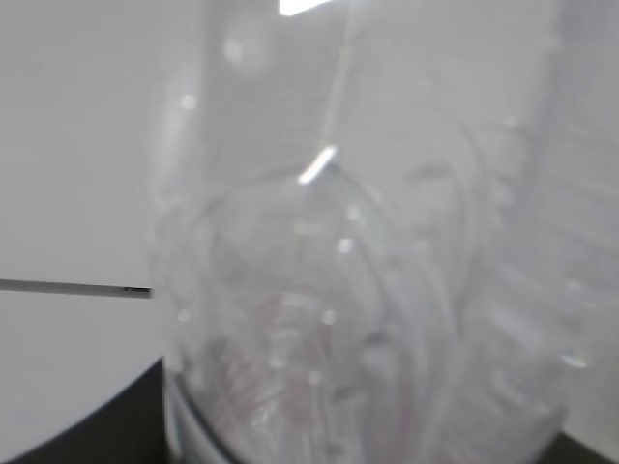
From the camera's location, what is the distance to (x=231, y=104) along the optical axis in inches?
12.50

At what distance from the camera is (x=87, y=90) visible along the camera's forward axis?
361mm

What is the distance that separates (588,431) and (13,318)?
1.256 feet

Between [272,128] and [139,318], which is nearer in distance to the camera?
[272,128]

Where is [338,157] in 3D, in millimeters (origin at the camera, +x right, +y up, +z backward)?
(19, 38, -307)

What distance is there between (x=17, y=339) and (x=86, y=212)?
10.6cm

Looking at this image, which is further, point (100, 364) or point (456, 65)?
point (100, 364)

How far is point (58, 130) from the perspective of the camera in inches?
13.89

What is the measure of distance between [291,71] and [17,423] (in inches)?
12.93

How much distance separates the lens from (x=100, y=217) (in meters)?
0.365

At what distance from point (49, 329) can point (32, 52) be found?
0.204 metres

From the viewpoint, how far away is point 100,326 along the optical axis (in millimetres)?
371

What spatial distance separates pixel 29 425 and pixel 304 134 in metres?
0.300

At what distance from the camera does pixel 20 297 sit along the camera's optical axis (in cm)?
35.6

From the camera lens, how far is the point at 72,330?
36.5 centimetres

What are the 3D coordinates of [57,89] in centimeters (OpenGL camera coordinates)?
(-18.5, 9.3, -35.3)

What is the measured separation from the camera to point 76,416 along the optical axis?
0.367 meters

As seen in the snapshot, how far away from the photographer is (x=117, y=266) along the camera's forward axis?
1.214ft

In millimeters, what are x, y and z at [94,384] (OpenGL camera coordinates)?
(-167, -131, -373)

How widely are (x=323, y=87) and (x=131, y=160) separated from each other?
0.164 metres

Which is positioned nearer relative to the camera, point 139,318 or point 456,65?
point 456,65
